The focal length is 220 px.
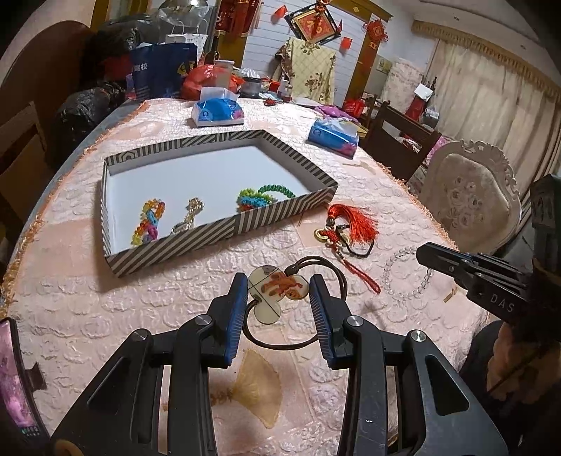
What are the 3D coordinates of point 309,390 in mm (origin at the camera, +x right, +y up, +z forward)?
(28, -139, 149)

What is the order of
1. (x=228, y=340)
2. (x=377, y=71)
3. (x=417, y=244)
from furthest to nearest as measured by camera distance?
(x=377, y=71) > (x=417, y=244) > (x=228, y=340)

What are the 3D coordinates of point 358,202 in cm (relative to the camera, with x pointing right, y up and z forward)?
(14.8, 5.0, 37.5)

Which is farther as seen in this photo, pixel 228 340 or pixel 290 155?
pixel 290 155

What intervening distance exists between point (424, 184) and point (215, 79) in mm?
967

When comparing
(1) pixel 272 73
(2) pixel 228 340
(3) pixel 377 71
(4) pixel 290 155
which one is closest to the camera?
(2) pixel 228 340

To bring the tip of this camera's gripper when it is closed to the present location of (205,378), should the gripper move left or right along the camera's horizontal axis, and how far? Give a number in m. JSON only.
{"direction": "left", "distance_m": 0.023}

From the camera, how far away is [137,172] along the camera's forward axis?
11.93 inches

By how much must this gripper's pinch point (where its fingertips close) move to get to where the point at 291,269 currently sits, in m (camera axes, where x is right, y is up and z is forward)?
(0.010, 0.010, 0.006)

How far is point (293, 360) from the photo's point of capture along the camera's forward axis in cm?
16.9

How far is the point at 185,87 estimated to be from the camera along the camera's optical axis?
649mm

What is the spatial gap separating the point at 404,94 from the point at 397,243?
12.276 ft

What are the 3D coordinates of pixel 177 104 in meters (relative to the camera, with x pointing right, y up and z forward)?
(-0.350, 0.440, 0.606)

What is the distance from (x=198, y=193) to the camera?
29.8 centimetres

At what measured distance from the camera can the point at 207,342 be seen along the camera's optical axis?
70 millimetres

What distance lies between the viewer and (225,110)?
0.500 meters

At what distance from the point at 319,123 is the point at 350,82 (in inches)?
126.56

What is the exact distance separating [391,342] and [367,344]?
0.050ft

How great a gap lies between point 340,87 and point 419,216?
3328 millimetres

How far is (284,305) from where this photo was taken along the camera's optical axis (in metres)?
0.209

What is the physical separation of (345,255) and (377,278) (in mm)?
54

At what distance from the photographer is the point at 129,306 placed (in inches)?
6.48

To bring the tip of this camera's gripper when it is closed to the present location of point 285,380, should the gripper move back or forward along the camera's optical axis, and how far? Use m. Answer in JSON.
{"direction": "forward", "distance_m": 0.023}

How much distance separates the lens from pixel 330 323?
0.260 feet

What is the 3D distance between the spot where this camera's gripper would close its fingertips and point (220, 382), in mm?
102

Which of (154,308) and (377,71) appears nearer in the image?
(154,308)
